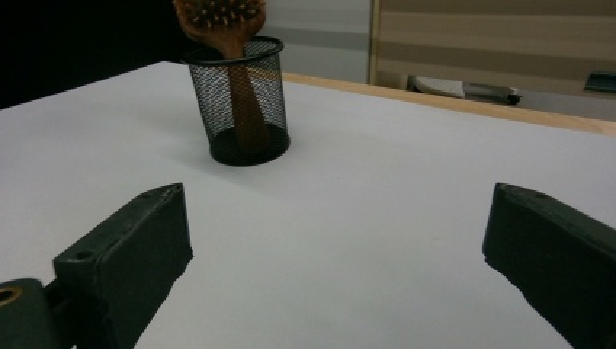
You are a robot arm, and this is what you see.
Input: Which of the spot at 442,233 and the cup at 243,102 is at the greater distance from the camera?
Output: the cup at 243,102
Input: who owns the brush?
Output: can't tell from the photo
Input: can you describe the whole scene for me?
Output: a pale tabletop fills most of the view, with a black mesh holder and a wooden brush toward the back left. two dark gripper fingers reach in from the left and right edges. behind the table there's a light-coloured background with some hard-to-make-out items near the floor.
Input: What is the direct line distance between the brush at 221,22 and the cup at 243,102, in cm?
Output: 7.7cm
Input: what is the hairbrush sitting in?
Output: a black mesh cup
